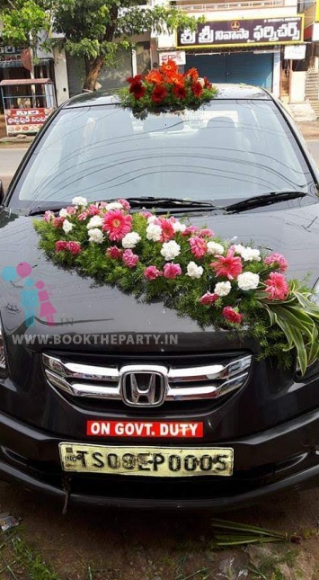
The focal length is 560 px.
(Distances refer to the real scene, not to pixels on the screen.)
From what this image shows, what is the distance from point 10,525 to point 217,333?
1.21m

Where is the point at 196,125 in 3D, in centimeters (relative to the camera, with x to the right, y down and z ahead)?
(21, -93, 316)

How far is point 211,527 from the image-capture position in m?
2.20

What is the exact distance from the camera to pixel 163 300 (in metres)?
1.92

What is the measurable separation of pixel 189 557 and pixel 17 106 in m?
20.9

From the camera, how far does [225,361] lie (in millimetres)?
1798

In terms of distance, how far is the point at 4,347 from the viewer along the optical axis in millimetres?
1917

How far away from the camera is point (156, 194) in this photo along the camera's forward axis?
274 centimetres

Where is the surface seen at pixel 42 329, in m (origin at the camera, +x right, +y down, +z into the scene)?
(-0.39, 0.13, 1.88)

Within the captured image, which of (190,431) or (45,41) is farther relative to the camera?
(45,41)

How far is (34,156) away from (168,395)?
1887mm

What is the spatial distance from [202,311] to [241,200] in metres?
0.97

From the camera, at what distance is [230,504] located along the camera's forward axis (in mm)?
1892

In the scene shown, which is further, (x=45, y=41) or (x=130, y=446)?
(x=45, y=41)

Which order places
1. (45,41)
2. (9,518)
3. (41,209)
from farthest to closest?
1. (45,41)
2. (41,209)
3. (9,518)

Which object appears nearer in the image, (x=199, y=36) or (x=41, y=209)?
(x=41, y=209)

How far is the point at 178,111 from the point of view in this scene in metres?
3.26

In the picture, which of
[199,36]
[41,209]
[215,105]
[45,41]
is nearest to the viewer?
[41,209]

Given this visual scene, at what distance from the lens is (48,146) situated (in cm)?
320

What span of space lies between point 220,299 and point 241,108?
1779 mm

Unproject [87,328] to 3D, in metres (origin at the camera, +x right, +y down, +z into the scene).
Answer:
(-0.24, 0.13, 1.85)

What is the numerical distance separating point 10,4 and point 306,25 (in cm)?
1405

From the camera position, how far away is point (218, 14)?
76.2 feet
